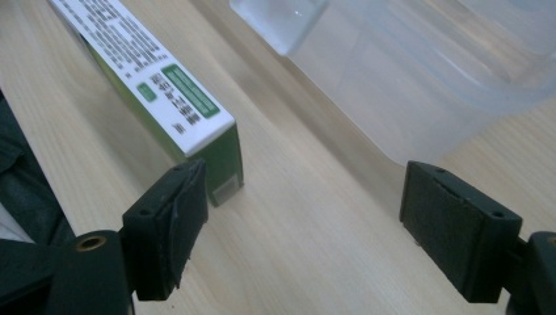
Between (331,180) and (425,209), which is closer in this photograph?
(425,209)

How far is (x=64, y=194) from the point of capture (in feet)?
0.657

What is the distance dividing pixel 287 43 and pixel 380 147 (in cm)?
11.5

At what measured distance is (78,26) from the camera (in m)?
0.140

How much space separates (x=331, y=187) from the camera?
0.222 metres

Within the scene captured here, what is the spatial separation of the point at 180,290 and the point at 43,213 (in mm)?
197

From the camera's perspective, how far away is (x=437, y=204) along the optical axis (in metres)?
0.083

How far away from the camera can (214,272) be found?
18.8 cm

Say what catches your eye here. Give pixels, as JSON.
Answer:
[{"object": "translucent box wall", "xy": [420, 84]}]

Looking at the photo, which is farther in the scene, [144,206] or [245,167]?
[245,167]

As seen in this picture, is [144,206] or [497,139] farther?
[497,139]

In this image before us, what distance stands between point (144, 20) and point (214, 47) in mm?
76

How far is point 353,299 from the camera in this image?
0.191 metres

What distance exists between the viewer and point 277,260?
0.639 feet

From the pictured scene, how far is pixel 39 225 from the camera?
0.897 feet

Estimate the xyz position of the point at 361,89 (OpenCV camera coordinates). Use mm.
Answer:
(67, -54, 226)

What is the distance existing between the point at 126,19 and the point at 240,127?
0.112 m

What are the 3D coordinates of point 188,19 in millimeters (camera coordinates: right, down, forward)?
(-87, -137, 279)
